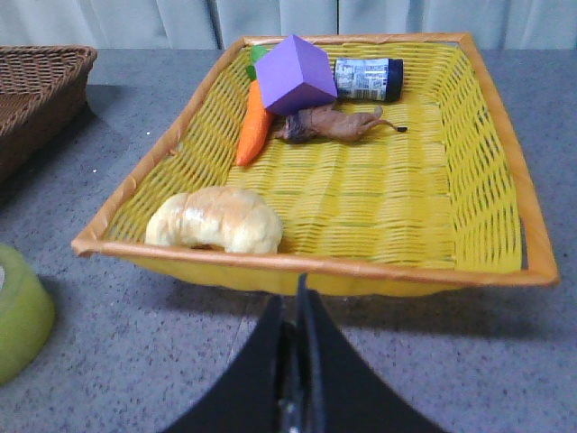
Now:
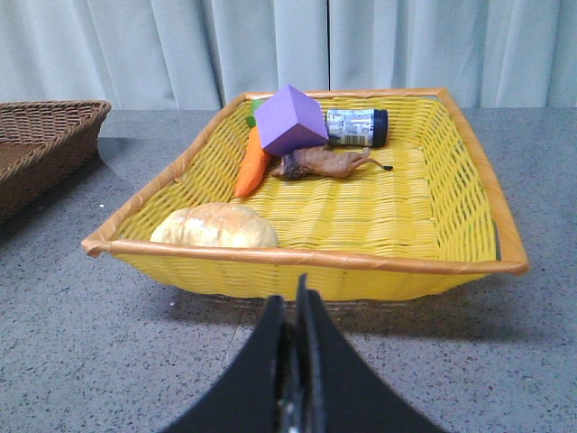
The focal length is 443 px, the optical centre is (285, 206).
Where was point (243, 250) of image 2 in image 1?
[247, 256]
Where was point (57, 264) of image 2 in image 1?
[52, 241]
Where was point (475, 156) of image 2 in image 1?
[501, 131]
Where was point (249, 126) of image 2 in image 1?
[249, 77]
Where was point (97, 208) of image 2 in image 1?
[90, 174]
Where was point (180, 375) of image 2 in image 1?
[185, 372]
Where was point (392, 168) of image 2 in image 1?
[406, 129]
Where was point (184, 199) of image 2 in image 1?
[181, 174]
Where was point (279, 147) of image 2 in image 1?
[284, 106]
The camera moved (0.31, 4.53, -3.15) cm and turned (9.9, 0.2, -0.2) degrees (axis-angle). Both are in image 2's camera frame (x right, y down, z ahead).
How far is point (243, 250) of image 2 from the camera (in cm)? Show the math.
Match in image 1: (247, 256)
Lens distortion: small
Corrected for the turn = (247, 256) rotated by (-9.9, -0.2, 0.2) degrees = (244, 336)
Shift in y = 336 - 250 = 86 px
Pixels from centre = 336 - 206 = 130 px
Depth = (focal length * move down - pixels from centre * move ahead) / shift = (443 * 4.53 - 130 * (-3.15)) / 86 = (2006.79 - (-409.5)) / 86 = 2416.29 / 86 = 28.1 cm
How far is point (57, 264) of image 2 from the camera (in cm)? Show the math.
Match in image 1: (52, 241)
Lens distortion: small
Corrected for the turn = (52, 241) rotated by (-9.9, -0.2, 0.2) degrees = (43, 319)
Shift in y = 319 - 264 = 55 px
Pixels from centre = 319 - 206 = 113 px
Depth = (focal length * move down - pixels from centre * move ahead) / shift = (443 * 4.53 - 113 * (-3.15)) / 55 = (2006.79 - (-355.95)) / 55 = 2362.74 / 55 = 43.0 cm
